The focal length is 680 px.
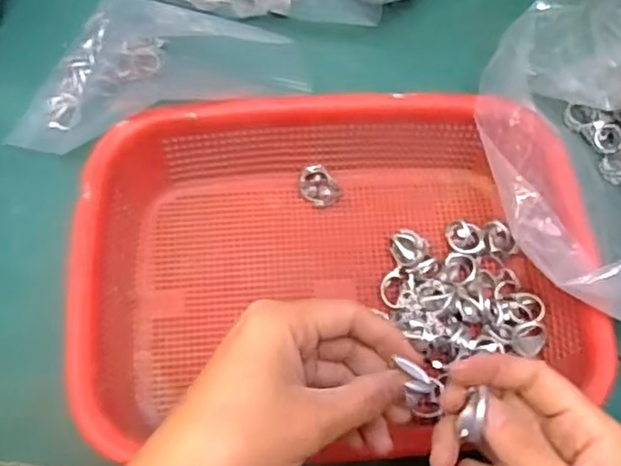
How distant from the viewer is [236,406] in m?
0.256

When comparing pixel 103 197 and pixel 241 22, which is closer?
pixel 103 197

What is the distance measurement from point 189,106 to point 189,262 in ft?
0.343

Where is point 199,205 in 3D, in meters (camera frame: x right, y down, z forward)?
(-0.074, -0.019, 0.456)

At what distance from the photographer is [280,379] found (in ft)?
0.862

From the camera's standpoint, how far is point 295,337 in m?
0.276

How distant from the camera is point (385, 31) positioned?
51.4 cm

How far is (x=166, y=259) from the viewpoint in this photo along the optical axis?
44.4 centimetres

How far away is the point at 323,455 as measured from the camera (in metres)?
0.298

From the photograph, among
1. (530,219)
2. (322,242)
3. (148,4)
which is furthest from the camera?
(148,4)

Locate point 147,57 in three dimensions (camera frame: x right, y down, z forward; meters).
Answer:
(-0.119, -0.128, 0.492)

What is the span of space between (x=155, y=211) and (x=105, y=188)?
0.205 ft

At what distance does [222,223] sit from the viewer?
456mm

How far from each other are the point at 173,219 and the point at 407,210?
0.158 m

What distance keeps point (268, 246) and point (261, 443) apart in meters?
0.213

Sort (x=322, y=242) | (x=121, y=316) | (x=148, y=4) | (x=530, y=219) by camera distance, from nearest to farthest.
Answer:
(x=530, y=219) → (x=121, y=316) → (x=322, y=242) → (x=148, y=4)

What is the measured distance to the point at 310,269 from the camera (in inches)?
17.62

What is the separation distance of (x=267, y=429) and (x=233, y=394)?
19mm

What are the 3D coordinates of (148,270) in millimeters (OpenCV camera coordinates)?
(-103, 24, 439)

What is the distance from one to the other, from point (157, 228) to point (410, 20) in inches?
9.92

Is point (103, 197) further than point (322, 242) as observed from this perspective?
No

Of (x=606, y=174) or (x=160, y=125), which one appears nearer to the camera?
(x=160, y=125)

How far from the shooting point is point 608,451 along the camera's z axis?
27.0 cm
